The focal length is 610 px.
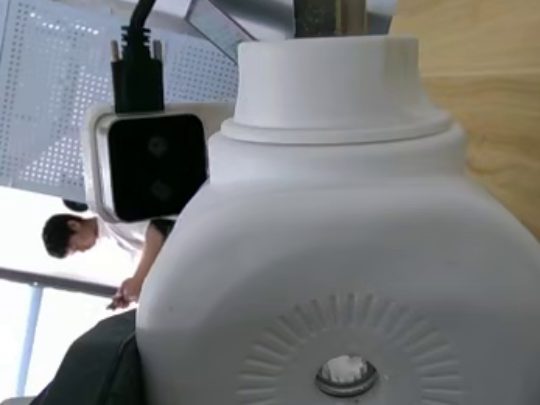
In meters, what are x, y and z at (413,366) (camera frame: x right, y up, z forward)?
(0.019, -0.022, 0.077)

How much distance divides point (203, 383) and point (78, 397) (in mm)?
16

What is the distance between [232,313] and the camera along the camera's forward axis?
0.246 feet

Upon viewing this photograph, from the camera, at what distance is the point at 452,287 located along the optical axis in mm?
74

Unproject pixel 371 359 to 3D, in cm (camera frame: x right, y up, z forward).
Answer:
(1.3, -2.0, 7.7)

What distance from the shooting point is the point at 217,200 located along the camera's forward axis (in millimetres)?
80

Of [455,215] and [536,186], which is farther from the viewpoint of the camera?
[536,186]

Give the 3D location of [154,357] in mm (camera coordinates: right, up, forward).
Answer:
(-15, -20, 77)

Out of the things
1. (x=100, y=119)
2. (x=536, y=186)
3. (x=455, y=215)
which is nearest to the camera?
(x=455, y=215)

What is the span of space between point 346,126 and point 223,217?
0.019 meters

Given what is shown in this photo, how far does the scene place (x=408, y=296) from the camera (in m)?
0.074

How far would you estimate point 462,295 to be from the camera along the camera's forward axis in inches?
2.90

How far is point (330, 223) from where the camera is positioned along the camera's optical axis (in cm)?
7.3

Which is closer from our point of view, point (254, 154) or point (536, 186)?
point (254, 154)

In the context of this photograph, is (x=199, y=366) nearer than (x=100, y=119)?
Yes

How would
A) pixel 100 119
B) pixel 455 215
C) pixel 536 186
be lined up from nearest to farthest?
pixel 455 215, pixel 100 119, pixel 536 186

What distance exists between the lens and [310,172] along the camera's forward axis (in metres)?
0.077

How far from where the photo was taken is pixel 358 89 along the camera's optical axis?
77 mm

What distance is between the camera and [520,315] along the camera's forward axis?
74 millimetres

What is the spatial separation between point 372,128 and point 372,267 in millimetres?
18

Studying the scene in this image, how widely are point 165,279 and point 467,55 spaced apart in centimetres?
50.0

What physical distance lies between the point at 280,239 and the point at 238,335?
1.4cm

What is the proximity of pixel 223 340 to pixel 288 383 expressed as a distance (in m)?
0.011
